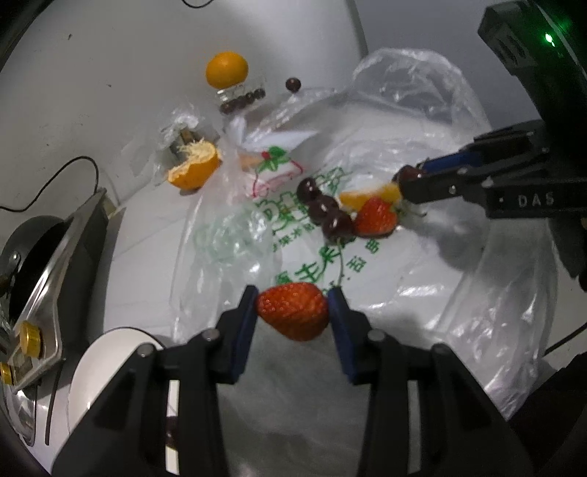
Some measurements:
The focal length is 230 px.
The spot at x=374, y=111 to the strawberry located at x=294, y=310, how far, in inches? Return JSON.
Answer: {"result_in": 8.0}
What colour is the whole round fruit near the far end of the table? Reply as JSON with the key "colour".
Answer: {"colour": "orange"}
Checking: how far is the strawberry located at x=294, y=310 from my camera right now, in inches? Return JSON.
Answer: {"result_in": 4.2}
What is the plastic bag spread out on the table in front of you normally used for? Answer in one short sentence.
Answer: It is normally used for holding or carrying things.
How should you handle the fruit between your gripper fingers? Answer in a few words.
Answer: Grip gently to avoid crushing it.
